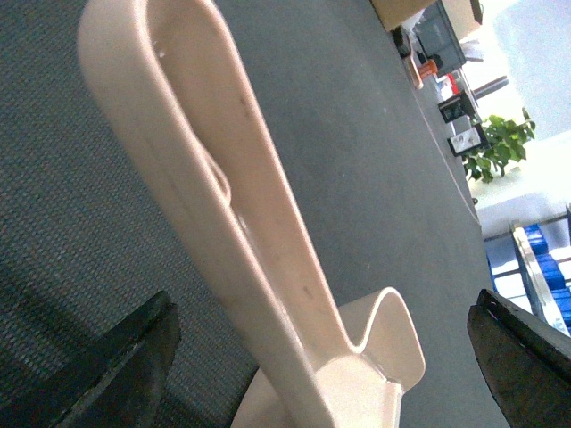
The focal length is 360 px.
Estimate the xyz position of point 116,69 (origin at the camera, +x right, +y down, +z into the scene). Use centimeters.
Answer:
(-3.1, -2.7, 6.3)

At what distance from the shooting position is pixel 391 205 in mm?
498

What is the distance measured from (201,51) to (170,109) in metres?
0.02

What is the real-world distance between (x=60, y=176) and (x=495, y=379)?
16.1 cm

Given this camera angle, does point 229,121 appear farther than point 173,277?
No

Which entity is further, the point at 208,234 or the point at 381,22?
the point at 381,22

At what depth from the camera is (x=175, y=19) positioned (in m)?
0.07

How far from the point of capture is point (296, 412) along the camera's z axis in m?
0.10

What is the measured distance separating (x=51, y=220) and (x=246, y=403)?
11.5 cm

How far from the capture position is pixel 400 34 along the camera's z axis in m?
1.16

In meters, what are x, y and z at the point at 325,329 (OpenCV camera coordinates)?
(0.010, 0.036, 0.118)

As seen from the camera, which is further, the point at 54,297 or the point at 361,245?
the point at 361,245

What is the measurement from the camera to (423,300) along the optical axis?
0.45 m

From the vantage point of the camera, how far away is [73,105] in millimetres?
154

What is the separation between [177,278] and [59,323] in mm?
51

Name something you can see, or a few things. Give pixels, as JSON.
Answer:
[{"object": "handle", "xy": [241, 232]}]

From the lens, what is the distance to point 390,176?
55.3cm

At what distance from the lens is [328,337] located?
12.0 cm
